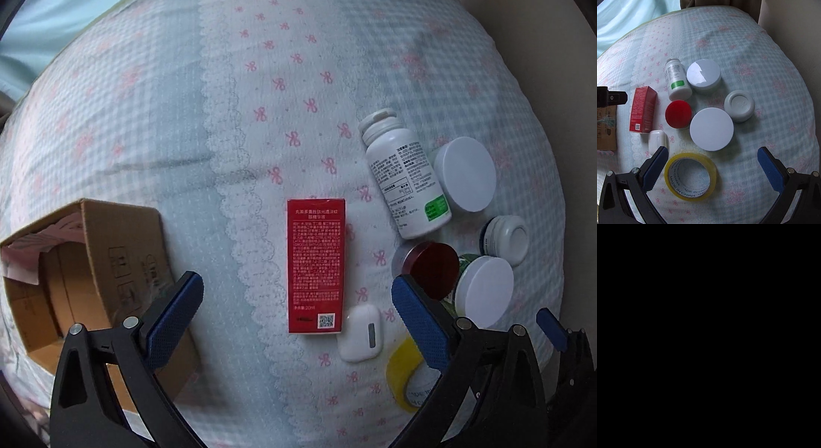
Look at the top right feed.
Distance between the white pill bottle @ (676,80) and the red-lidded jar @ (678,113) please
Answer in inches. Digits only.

2.5

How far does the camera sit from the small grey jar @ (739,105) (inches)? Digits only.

6.7

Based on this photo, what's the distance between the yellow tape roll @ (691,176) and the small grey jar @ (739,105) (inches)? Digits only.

6.4

